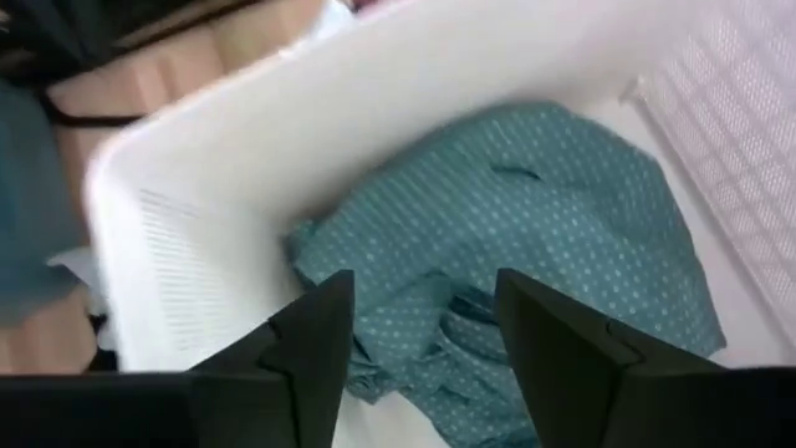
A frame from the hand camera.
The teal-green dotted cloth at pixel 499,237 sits 13.3 cm from the gripper's fingertips.
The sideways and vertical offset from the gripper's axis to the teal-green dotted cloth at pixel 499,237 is 4.8 cm right and 3.4 cm down.
